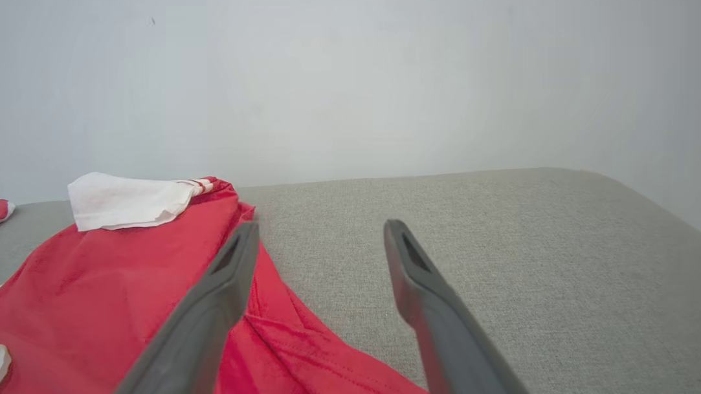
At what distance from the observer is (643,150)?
1.898 feet

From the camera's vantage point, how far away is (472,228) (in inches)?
12.72

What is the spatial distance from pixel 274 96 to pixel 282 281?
41.3cm

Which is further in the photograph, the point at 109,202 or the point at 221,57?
the point at 221,57

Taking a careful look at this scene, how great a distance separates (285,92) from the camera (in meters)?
0.568

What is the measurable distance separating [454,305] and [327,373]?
13.1 cm

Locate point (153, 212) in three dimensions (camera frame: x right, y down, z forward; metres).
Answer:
(-0.201, 0.015, 0.311)

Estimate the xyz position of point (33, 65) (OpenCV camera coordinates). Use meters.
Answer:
(-0.592, -0.250, 0.559)

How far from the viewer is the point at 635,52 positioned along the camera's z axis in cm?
52.0

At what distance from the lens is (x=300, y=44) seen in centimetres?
53.7

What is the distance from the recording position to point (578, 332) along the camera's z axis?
0.208 meters

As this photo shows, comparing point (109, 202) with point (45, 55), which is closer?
point (109, 202)

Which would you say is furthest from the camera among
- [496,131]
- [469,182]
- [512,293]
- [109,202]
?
[496,131]

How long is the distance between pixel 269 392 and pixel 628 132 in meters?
0.696

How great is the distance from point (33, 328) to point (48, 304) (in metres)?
0.027

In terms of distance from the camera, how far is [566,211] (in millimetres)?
348

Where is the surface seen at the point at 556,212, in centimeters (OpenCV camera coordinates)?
(21.9, 1.7, 34.6)

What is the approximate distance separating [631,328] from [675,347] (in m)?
0.024

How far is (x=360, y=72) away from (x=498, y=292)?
16.87 inches

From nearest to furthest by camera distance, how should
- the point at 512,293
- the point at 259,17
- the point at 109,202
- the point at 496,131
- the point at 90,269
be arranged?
1. the point at 512,293
2. the point at 90,269
3. the point at 109,202
4. the point at 259,17
5. the point at 496,131

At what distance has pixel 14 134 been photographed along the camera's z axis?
61.4cm

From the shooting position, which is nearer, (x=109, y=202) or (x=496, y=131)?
(x=109, y=202)

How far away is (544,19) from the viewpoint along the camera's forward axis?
1.677 ft
